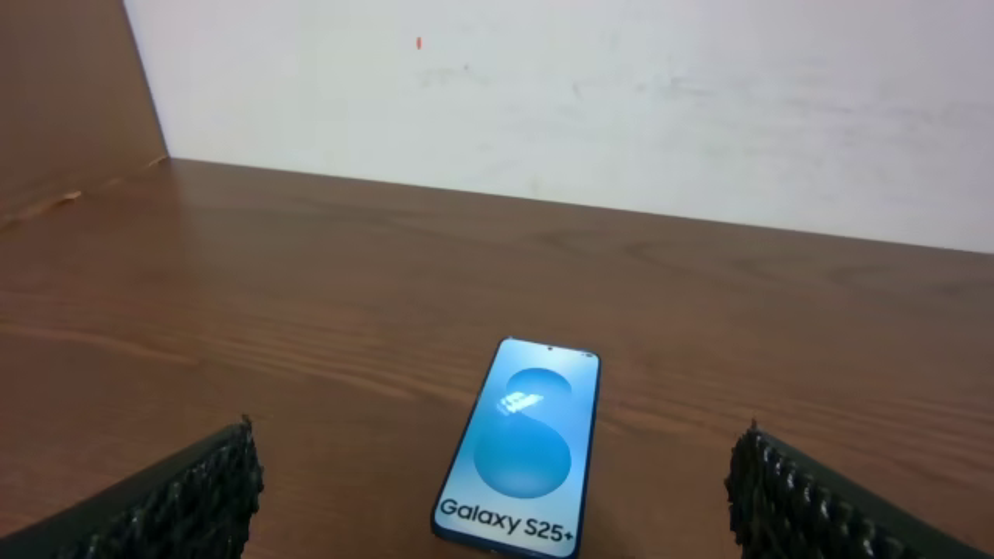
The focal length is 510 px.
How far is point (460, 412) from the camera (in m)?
0.32
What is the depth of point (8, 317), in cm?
37.5
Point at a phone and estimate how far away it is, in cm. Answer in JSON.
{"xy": [508, 503], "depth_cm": 26.1}
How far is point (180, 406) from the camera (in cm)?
31.3
